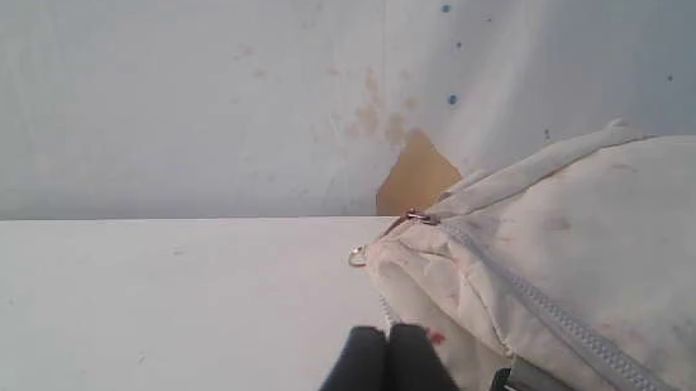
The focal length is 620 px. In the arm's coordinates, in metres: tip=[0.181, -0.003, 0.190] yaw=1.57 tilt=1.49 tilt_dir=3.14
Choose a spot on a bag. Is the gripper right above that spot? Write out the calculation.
Bag: pixel (634, 263)
Going straight down, the gripper lands: below the picture
Offset right in the picture ≈ 0.151 m
Offset up in the picture ≈ 0.235 m
Picture right, in the arm's axes = (cos(yaw), sin(yaw)) = (cos(1.57), sin(1.57)) = (0.001, 1.000)
Picture up, in the arm's axes = (-sin(yaw), cos(yaw)) = (-1.000, 0.001)
Move = offset right · picture right + offset up · picture up = 0.151 · (0.001, 1.000) + 0.235 · (-1.000, 0.001) = (-0.235, 0.151) m
Goal = tip + move = (0.181, -0.003) + (-0.235, 0.151) = (-0.054, 0.148) m
Length of the move = √((-0.235)² + 0.151²) = 0.279 m
Lined up (within 0.02 m)? 0.279 ≥ 0.02, so no
